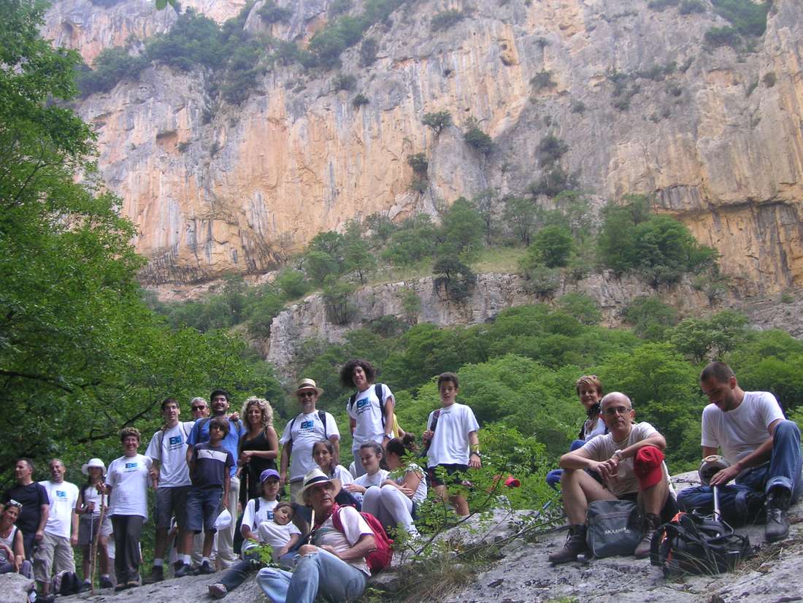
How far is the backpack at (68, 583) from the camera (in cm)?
688.3
